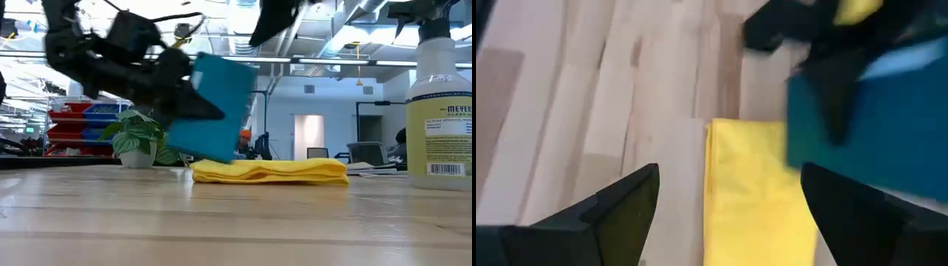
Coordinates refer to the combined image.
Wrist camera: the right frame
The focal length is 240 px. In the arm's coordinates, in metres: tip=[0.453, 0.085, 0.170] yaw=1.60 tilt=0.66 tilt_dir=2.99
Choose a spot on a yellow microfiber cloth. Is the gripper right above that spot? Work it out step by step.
Yellow microfiber cloth: pixel (759, 194)
Where the gripper would land: (699, 193)
Error right in the picture ≈ 0.065 m
Error up in the picture ≈ -0.001 m
Picture right, in the arm's axes = (cos(yaw), sin(yaw)) = (cos(1.60), sin(1.60)) = (-0.029, 1.000)
Picture up, in the arm's axes = (-sin(yaw), cos(yaw)) = (-1.000, -0.029)
Move = error right * picture right + error up * picture up = 0.065 * (-0.029, 1.000) + (-0.001) * (-1.000, -0.029) = (-0.001, 0.065) m
New position = tip + move = (0.453, 0.085) + (-0.001, 0.065) = (0.452, 0.150) m
Length of the move = sqrt((-0.001)^2 + 0.065^2) = 0.065 m
Lined up (within 0.02 m)? 0.065 >= 0.02, so no
